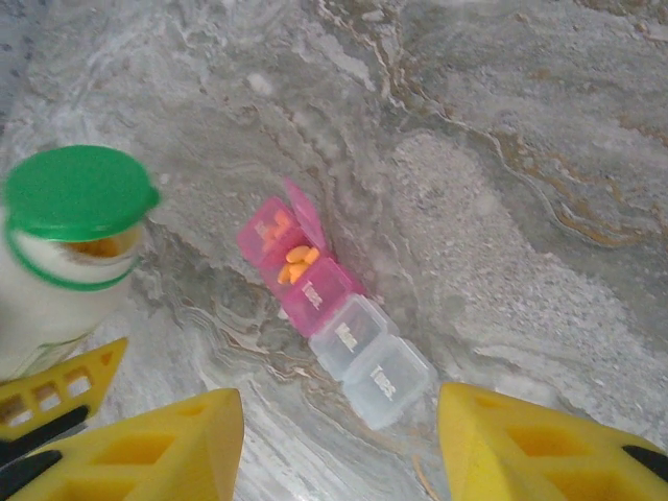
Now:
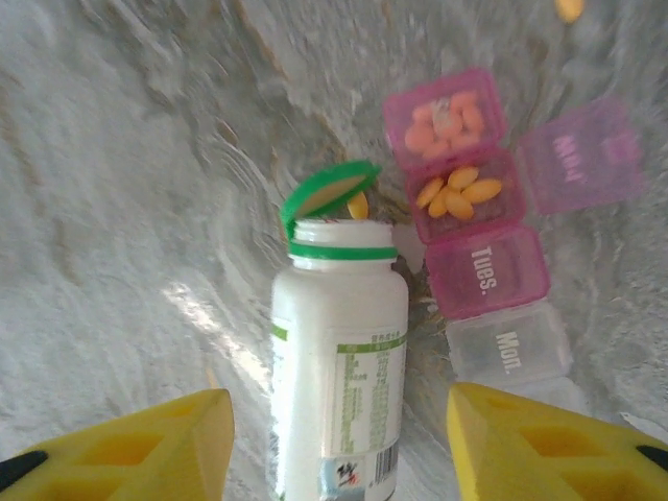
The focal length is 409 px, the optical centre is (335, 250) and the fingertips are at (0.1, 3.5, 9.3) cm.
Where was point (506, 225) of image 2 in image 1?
[318, 261]
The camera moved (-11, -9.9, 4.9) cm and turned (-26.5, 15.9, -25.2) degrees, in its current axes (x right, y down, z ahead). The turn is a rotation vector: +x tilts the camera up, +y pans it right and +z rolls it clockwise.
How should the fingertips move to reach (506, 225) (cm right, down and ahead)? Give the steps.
Same point in image 1: (318, 261)
Lens distortion: small
Corrected for the turn = (318, 261) rotated by (26.5, -15.9, 25.2) degrees = (236, 22)
Parallax in x = 236 - 506 = -270 px
Pixels from centre = 236 - 335 = -99 px
Depth = (focal length × move right - pixels from centre × move ahead) / parallax = (409 × (-11) - (-99) × 4.9) / (-270) = (-4499 - (-485.1)) / (-270) = -4013.9 / (-270) = 14.9 cm
Right of the camera = (x - centre x) × depth / focal length = (506 - 335) × 14.9 / 409 = 6.2 cm
Down from the camera = (y - centre y) × depth / focal length = (225 - 250) × 14.9 / 409 = -0.9 cm
Offset = (right, down, depth) - fingertips = (6.2, -0.9, 14.9) - (0.1, 3.5, 9.3) = (6.1, -4.4, 5.6) cm
Between the fingers? no
